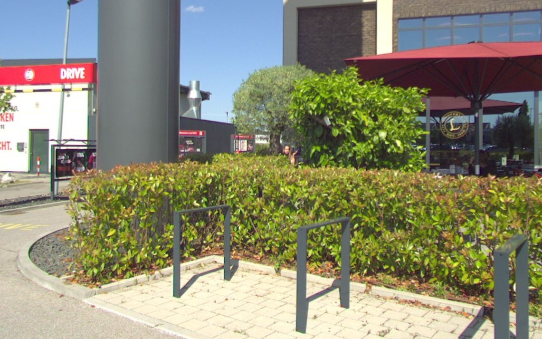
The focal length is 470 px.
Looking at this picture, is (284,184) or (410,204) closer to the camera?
(410,204)

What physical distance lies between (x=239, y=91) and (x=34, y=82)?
4.57m

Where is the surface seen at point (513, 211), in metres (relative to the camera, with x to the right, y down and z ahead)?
(2.06, 0.34, 4.12)

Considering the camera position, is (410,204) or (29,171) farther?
(29,171)

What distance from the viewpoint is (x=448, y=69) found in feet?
31.9

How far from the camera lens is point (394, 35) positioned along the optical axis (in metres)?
16.9

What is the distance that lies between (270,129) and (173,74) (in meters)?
3.96

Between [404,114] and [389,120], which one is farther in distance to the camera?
[404,114]

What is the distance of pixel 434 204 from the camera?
14.9 feet

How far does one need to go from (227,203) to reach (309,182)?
2083 mm

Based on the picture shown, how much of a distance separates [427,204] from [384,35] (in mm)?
13051

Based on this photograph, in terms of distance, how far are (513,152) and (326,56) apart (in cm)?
955

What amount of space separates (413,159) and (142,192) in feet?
11.5

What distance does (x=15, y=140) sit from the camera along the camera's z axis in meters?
25.0

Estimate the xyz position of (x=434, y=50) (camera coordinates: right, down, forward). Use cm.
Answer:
(255, -181, 738)

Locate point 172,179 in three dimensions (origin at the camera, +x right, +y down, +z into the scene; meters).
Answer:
(-1.12, 0.11, 5.37)

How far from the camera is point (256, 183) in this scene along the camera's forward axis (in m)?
5.84

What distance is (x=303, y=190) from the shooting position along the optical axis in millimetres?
5371

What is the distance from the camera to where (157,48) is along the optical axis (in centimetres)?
649

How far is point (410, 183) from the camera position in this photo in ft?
15.5

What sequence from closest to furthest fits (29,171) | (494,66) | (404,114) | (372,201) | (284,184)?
1. (372,201)
2. (284,184)
3. (404,114)
4. (494,66)
5. (29,171)

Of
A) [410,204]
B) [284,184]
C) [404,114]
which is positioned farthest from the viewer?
[404,114]

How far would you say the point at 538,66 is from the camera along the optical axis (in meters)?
9.32
